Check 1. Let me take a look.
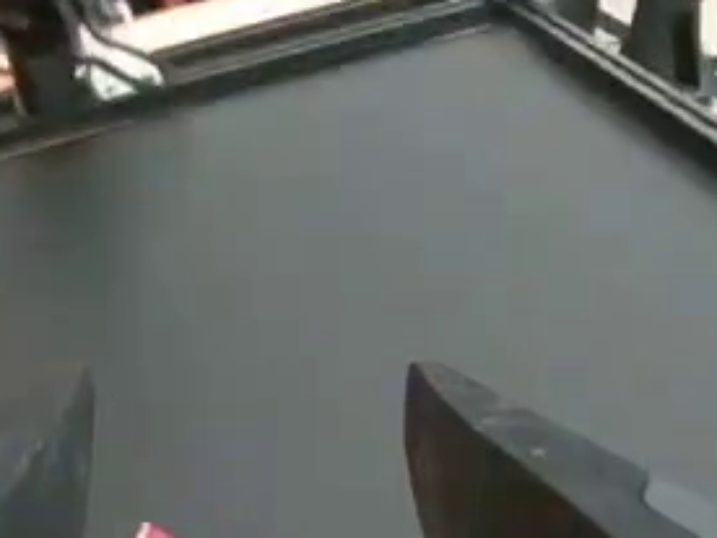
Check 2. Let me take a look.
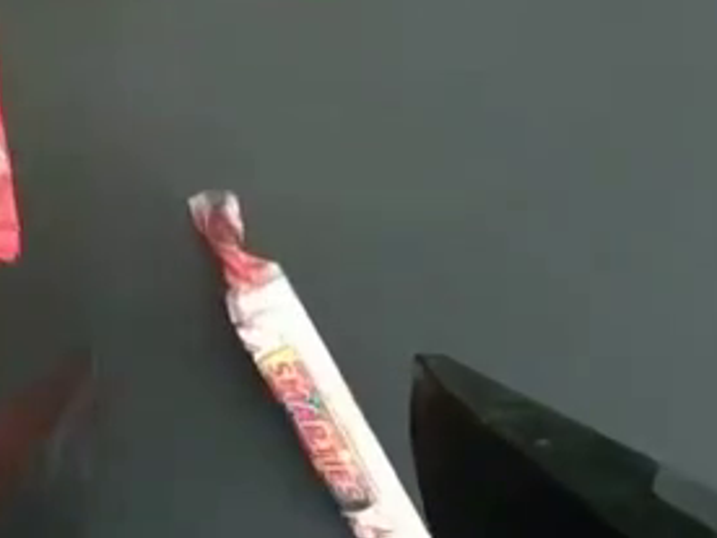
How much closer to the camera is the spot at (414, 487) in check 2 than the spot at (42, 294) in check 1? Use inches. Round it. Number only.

12

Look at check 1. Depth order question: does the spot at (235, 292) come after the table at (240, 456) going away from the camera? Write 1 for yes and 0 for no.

1

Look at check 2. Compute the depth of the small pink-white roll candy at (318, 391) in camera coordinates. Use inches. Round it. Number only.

6

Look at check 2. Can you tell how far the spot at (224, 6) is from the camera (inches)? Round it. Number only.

6

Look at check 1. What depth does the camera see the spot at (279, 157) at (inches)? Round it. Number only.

22

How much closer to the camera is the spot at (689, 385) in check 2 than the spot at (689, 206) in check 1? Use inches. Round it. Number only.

12

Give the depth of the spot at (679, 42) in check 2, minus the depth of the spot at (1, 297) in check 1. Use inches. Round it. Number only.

-11

